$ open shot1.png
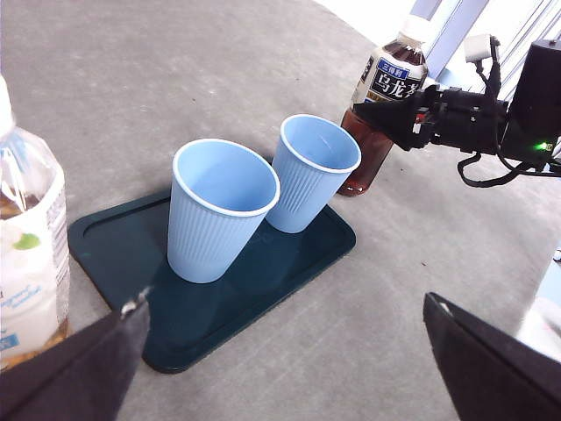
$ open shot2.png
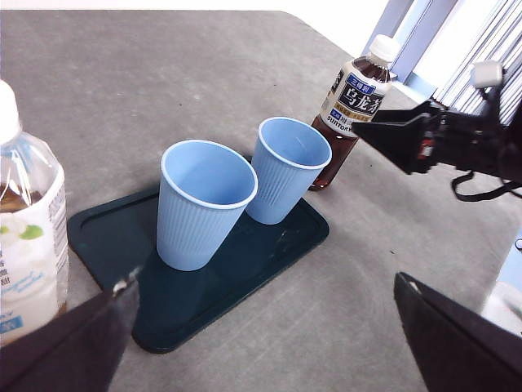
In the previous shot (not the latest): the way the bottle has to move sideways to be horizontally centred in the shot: left.
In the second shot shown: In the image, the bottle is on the right.
